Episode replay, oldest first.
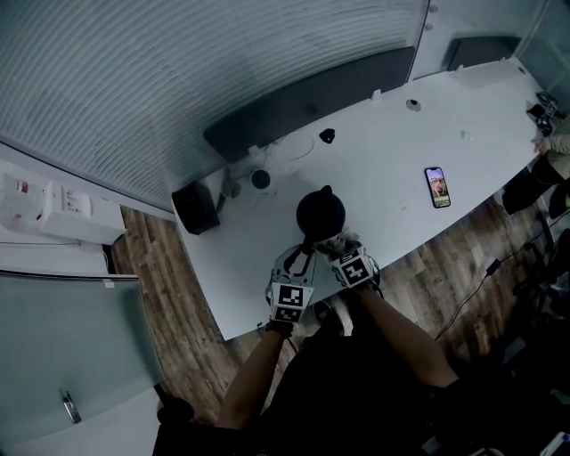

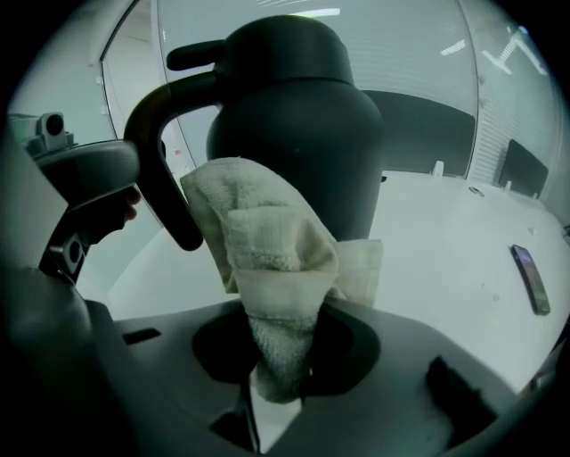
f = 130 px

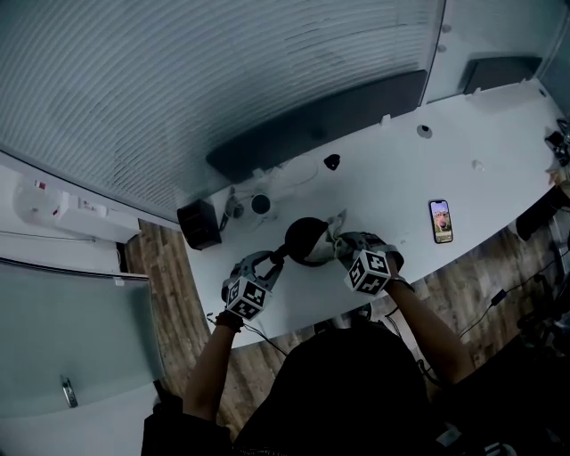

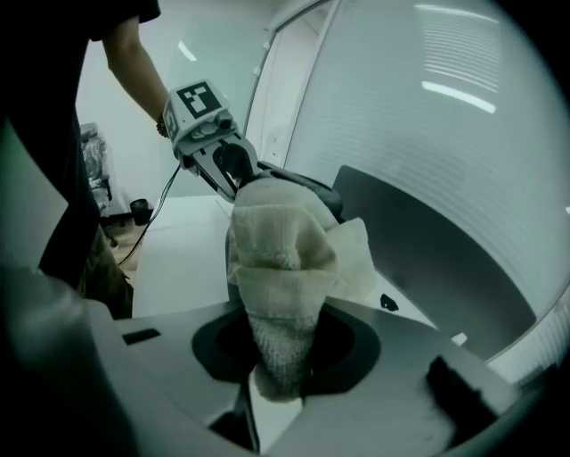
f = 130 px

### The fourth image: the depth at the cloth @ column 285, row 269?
From the lens, the cloth @ column 285, row 269 is about 7 cm away.

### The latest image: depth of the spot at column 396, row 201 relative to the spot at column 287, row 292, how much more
The depth offset of the spot at column 396, row 201 relative to the spot at column 287, row 292 is 25 cm.

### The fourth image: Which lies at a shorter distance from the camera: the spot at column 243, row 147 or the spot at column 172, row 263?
When the spot at column 243, row 147 and the spot at column 172, row 263 are compared by distance to the camera, the closer is the spot at column 243, row 147.

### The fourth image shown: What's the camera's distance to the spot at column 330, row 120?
From where the picture was taken, the spot at column 330, row 120 is about 49 cm away.

